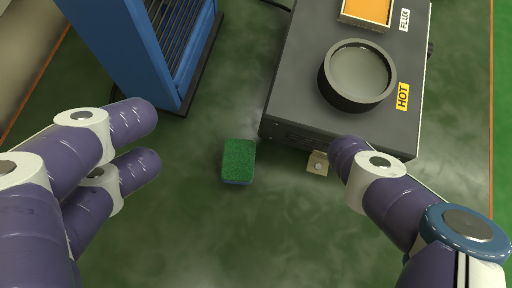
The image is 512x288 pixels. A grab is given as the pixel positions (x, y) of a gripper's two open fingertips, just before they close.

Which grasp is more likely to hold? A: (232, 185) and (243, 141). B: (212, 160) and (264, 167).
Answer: B

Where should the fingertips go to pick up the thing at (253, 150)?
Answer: [[214, 161], [261, 165]]

